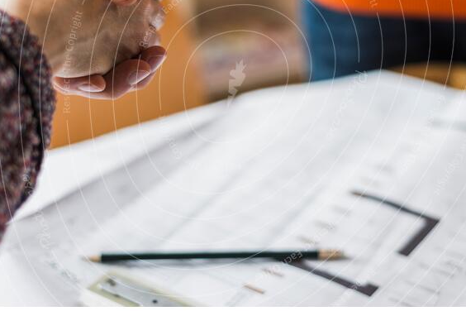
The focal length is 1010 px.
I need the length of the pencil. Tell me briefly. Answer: Around 170 millimeters, longest side.
